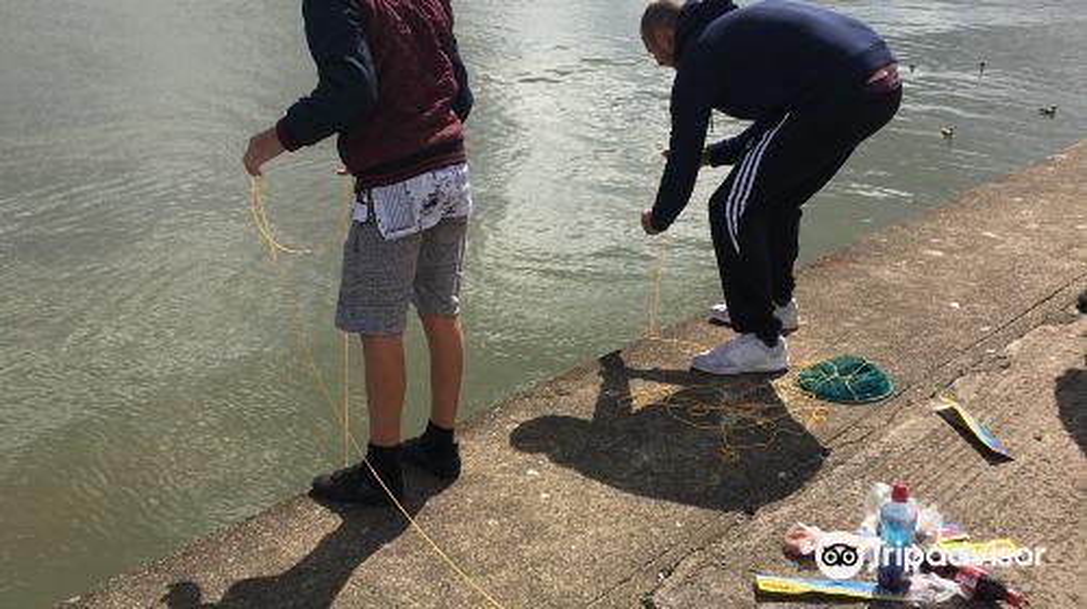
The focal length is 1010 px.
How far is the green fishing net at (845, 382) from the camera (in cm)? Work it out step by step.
Opposite edges: (797, 381), (893, 381)
Actual span ≈ 37.7 cm
Apparent span = 893 - 797 = 96 px
Distance = focal length × actual span / apparent span = 1010 × 37.7 / 96 = 396.6 cm
